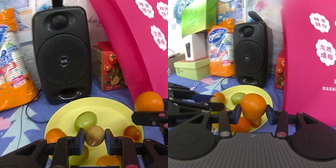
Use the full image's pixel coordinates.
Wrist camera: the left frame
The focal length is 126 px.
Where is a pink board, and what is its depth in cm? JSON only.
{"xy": [149, 40], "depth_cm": 23.8}
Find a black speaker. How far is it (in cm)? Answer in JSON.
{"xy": [63, 60], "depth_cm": 25.2}
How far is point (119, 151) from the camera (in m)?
0.101
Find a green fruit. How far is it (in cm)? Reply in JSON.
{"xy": [85, 120], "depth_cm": 22.3}
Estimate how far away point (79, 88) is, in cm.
30.5
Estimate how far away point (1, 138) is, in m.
0.215
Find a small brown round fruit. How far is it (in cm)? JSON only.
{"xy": [94, 136], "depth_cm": 13.7}
